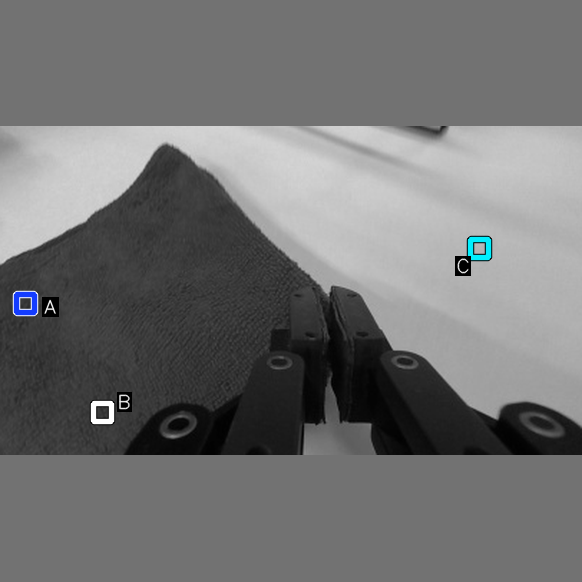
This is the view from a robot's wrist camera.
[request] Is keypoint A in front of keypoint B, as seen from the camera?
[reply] no
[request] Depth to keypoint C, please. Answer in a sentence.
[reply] It's 0.134 m away.
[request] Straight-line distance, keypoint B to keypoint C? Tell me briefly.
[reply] Straight line: 0.161 m.
